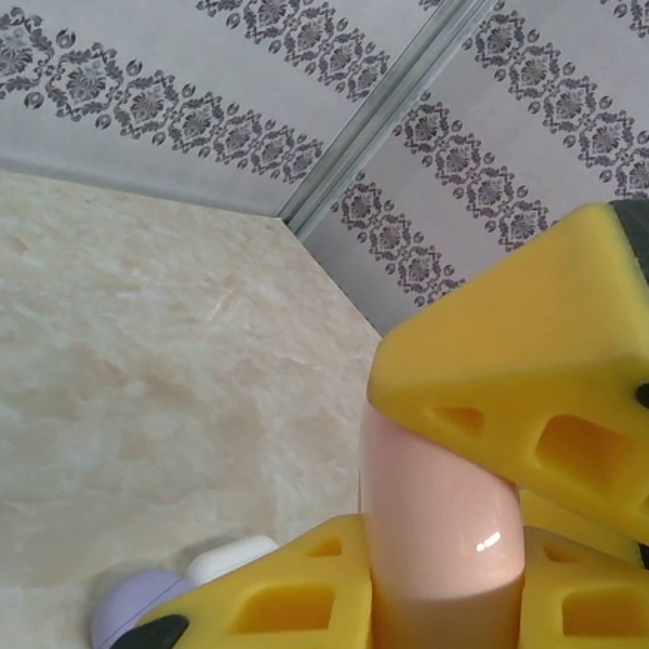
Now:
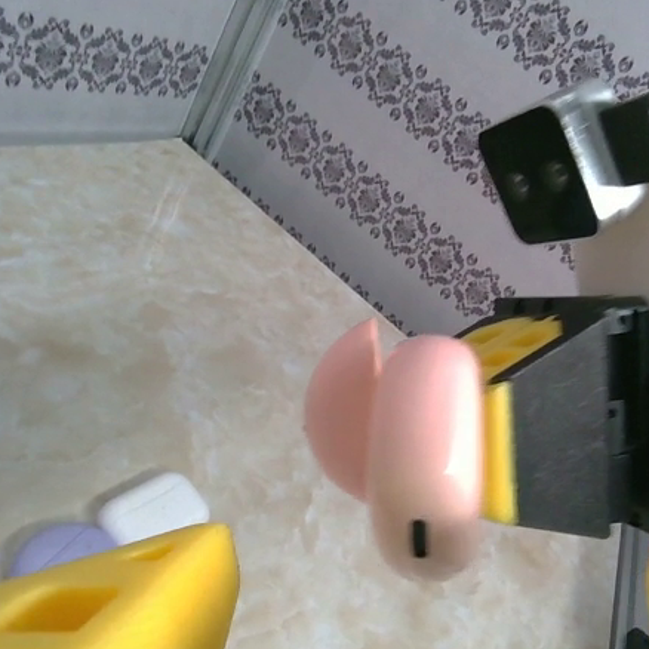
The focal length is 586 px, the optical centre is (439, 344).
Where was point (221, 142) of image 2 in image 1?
[313, 229]
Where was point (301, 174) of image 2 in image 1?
[385, 268]
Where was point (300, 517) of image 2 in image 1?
hidden
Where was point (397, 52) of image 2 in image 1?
[502, 172]
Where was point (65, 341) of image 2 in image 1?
[169, 381]
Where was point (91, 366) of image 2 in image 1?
[189, 410]
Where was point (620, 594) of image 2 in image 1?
out of view
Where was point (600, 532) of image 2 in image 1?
moved
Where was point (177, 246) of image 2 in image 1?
[272, 312]
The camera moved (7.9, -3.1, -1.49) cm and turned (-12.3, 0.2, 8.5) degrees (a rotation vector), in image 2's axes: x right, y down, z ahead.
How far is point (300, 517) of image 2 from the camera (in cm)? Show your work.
Match in image 1: hidden, so can't triangulate
Depth ≈ 42.2 cm
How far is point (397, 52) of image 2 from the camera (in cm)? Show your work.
Match in image 1: (502, 172)
Lens distortion: small
Without the rotation = (502, 172) rotated by (12.3, -0.2, -8.5) degrees = (467, 16)
Shift in x = 467 − 397 = 70 px
Pixels from centre = 467 − 439 = 28 px
Depth = (focal length × move right − pixels from centre × move ahead) ÷ shift = (586 × 7.9 − 28 × (-1.49)) ÷ 70 = (4629.4 − (-41.72)) ÷ 70 = 4671.12 ÷ 70 = 66.7 cm
